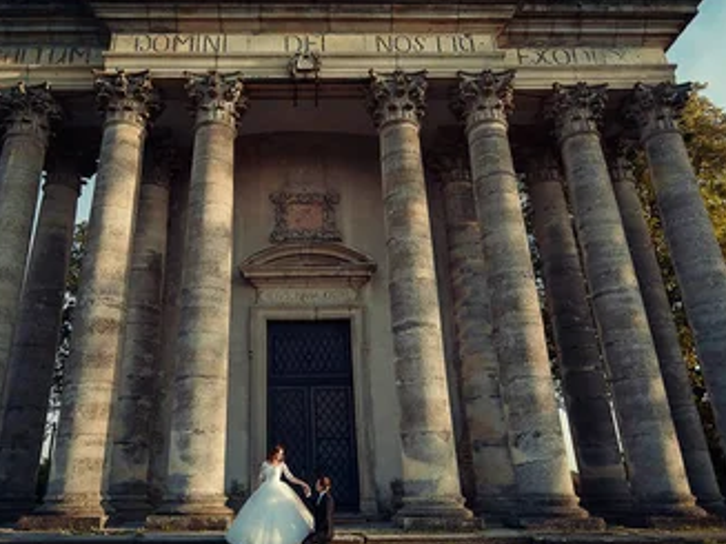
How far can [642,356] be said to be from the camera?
13.2m

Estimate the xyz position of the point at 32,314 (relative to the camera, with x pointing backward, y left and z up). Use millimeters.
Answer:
(-14442, 7283, -923)

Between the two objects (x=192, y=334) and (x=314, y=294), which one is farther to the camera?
(x=314, y=294)

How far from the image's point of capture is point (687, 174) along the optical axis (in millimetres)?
14714

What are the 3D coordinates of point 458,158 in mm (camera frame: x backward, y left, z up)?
(-17358, -2410, 2907)

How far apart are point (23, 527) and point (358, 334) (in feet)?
26.3

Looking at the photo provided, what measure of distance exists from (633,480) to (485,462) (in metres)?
3.03

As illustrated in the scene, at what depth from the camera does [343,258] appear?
54.4 ft

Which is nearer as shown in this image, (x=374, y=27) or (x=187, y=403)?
(x=187, y=403)

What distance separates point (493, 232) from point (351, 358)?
15.5ft

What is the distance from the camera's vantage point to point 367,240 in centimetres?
1707

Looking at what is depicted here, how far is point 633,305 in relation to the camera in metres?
13.5

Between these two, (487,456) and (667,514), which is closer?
(667,514)

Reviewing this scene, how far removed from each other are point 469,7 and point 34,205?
33.8 feet

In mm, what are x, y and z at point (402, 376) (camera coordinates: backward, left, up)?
(-12322, -699, -1876)

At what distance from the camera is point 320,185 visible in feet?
57.4

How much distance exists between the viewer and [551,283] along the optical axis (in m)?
16.4

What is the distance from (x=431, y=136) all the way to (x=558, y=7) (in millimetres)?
4195

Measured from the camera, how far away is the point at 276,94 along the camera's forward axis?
14.9 m

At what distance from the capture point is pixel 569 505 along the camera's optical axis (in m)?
11.6

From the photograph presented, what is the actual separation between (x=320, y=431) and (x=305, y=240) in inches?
181
